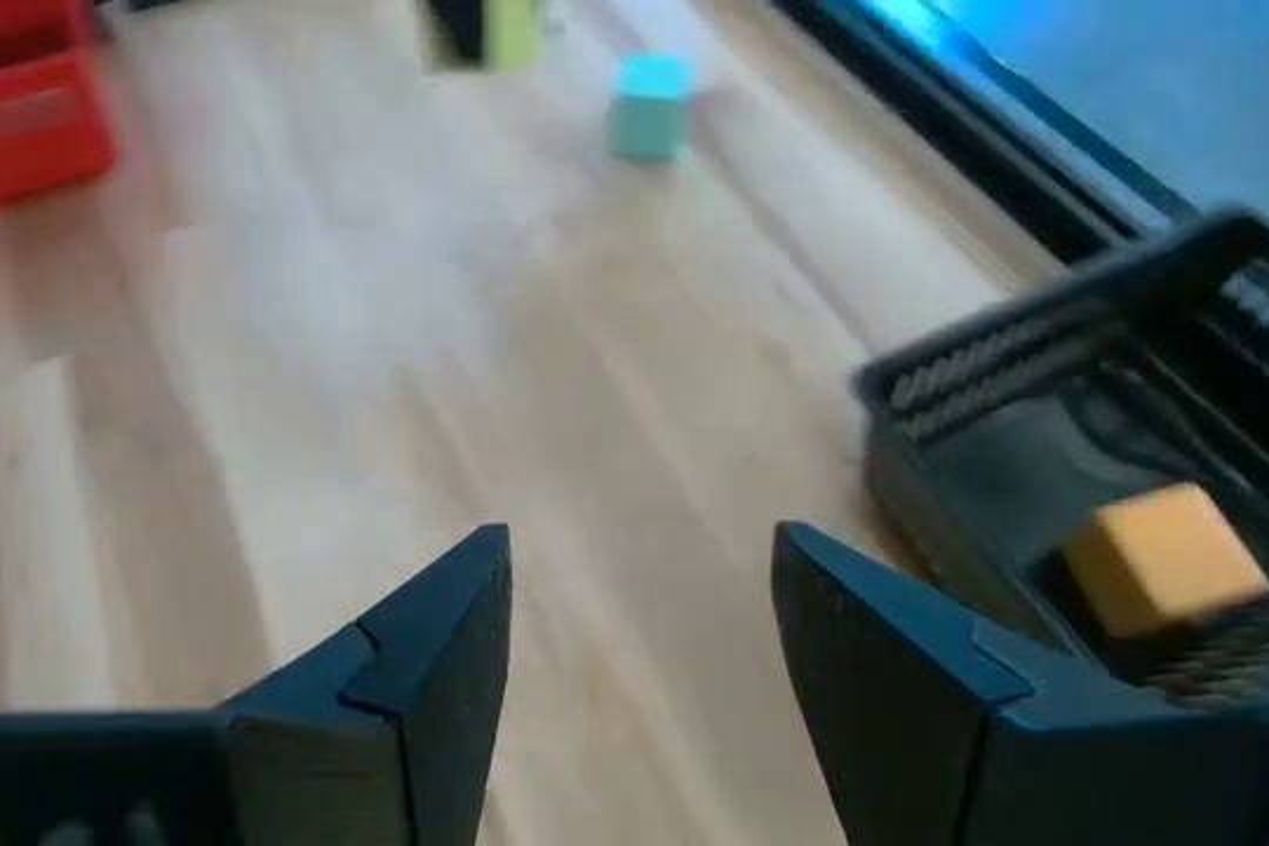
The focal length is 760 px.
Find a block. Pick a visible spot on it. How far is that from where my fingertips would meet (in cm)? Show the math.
Where the fingertips would meet: pixel (654, 556), depth ~ 10.9 cm
Block: pixel (1162, 562), depth ~ 20.8 cm
Forward = object depth - fingertip depth = 20.8 - 10.9 = 9.9 cm
Right of the fingertips ~ 15.0 cm
Down from the fingertips ~ 1.9 cm
Total distance = sqrt(forward**2 + right**2 + down**2) = sqrt(9.9**2 + 15.0**2 + 1.9**2) = 18.1 cm
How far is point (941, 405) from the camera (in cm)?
24.3
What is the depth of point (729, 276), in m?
0.301
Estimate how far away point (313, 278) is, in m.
0.299
